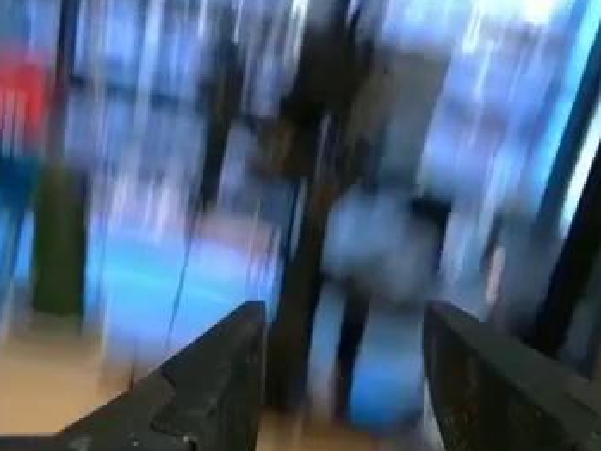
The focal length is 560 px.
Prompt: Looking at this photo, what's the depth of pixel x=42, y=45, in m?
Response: Roughly 2.061 m from the viewpoint.

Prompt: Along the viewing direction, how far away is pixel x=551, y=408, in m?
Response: I'd estimate 0.064 m.

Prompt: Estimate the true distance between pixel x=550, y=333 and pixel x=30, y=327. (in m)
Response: I get 0.688 m.

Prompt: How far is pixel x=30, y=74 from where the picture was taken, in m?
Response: The camera is 2.072 m from pixel x=30, y=74.

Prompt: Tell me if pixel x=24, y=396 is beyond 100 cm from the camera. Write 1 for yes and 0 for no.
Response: 0

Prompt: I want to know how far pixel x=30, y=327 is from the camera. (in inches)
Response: The depth is 24.1 in.

